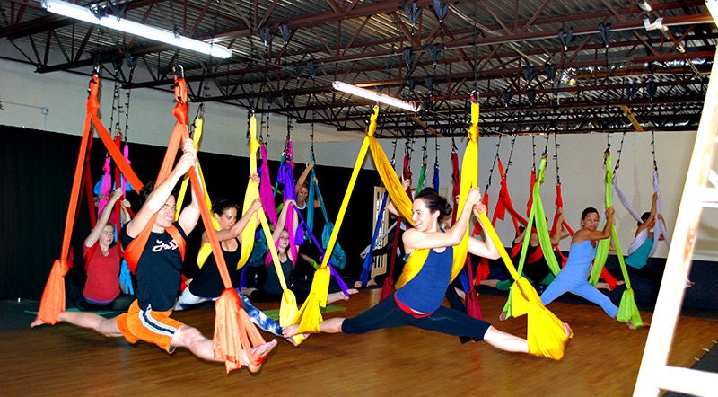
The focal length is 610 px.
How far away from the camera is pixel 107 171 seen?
658 centimetres

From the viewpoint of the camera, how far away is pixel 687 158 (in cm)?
1054

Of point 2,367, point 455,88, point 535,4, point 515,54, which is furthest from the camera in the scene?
point 455,88

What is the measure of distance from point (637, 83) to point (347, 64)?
5321mm

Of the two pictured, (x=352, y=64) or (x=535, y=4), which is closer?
(x=535, y=4)

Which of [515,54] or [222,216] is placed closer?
[222,216]

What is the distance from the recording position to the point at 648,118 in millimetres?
14258

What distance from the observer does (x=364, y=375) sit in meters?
4.33

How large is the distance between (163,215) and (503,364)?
9.48 ft

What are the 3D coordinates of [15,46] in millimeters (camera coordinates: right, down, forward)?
(-5439, -2410, 9719)

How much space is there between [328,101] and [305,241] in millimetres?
6144

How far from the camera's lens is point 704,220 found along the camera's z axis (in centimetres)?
977

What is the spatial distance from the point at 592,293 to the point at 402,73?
6.48 m

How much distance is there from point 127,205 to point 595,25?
21.1 feet

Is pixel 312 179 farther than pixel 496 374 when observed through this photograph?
Yes

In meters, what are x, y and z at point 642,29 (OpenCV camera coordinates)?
(4.06, -2.42, 8.79)

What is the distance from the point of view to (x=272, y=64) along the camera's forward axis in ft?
32.0

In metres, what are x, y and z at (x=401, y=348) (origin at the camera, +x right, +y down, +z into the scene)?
(0.37, 1.30, 5.29)

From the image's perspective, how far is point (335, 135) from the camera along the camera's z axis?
17.4 metres

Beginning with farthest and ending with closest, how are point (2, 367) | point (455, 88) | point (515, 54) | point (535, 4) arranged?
point (455, 88) > point (515, 54) > point (535, 4) > point (2, 367)

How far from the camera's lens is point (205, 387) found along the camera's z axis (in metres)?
3.82

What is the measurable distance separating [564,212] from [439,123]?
6.13m

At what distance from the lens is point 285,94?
12055 millimetres
